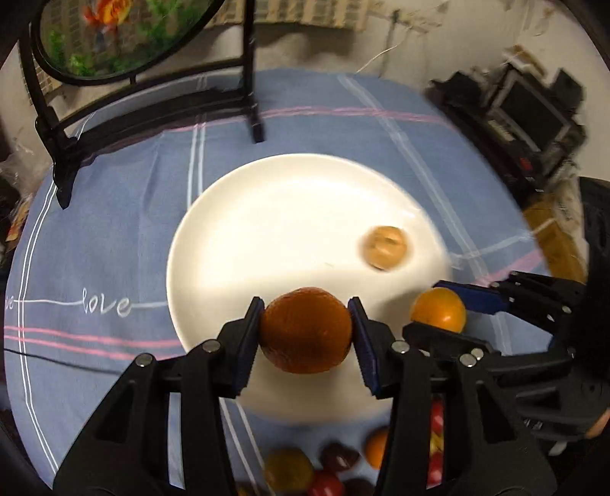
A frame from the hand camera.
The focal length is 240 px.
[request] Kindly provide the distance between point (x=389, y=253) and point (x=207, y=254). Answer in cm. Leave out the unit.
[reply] 16.1
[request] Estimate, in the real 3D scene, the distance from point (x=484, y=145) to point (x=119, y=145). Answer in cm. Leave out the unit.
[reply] 120.1
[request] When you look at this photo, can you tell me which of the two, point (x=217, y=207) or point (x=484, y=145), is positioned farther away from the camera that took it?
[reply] point (x=484, y=145)
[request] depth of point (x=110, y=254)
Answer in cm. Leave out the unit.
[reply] 18.9
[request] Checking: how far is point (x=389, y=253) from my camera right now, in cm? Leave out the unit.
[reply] 19.9
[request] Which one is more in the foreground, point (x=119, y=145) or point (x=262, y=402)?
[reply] point (x=262, y=402)
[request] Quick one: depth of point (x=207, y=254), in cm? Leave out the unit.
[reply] 19.6
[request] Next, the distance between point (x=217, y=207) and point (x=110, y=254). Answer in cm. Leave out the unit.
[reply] 13.8
